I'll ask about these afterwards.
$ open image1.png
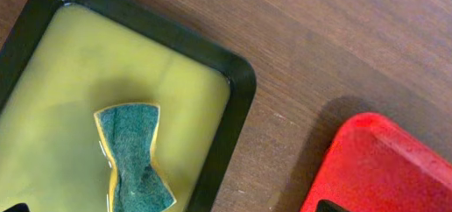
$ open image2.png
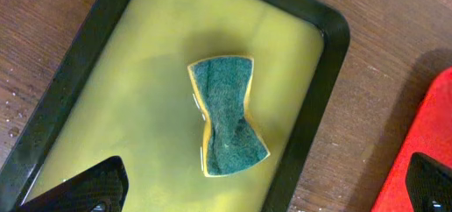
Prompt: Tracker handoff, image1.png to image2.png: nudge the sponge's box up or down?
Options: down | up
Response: up

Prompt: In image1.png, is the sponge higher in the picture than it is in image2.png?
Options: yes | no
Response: no

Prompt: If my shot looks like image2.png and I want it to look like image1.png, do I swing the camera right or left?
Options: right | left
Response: right

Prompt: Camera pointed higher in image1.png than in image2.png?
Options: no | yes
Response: yes

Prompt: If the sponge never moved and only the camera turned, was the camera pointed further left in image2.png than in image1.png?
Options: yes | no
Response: yes

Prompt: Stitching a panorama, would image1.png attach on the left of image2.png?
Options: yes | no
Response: no

